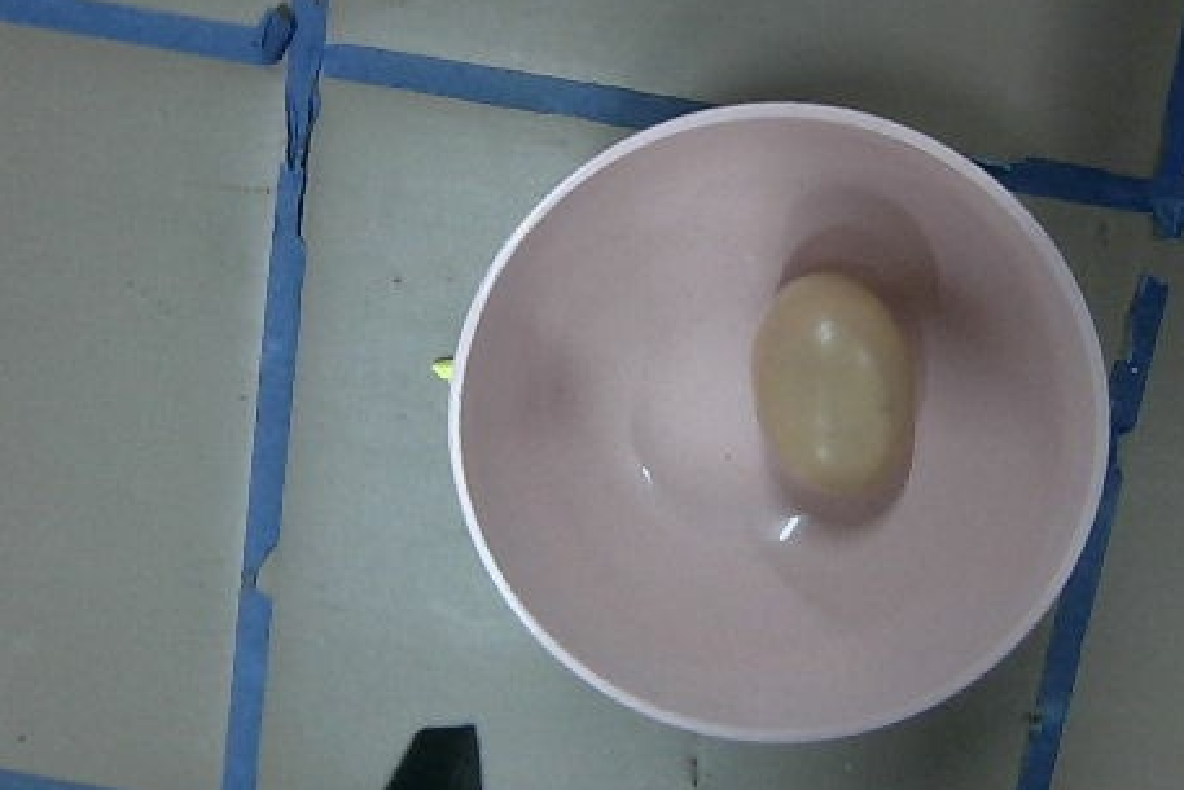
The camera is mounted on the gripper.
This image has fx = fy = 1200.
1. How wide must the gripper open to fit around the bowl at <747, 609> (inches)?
Close to 5.8 in.
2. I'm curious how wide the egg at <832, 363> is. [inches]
Looks like 1.6 in.
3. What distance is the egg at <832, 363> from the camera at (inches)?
11.4 in, roughly.
